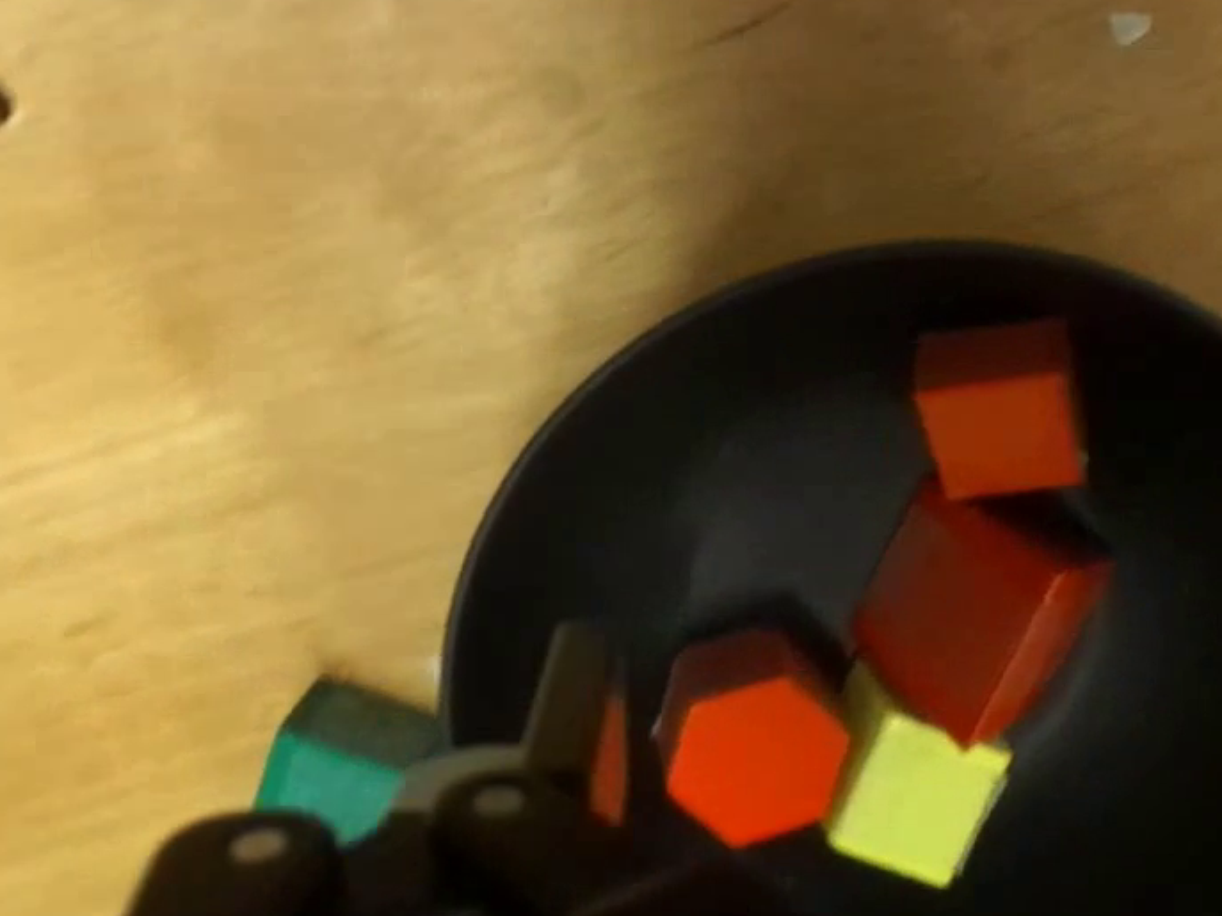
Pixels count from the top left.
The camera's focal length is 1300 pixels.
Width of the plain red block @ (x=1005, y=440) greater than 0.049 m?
no
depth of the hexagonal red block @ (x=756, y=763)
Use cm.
about 26.9 cm
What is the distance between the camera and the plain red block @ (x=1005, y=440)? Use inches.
about 10.0 in
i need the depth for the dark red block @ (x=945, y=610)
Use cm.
about 27.0 cm
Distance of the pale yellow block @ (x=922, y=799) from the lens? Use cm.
about 27.3 cm
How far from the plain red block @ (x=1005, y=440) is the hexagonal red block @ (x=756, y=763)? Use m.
about 0.083 m
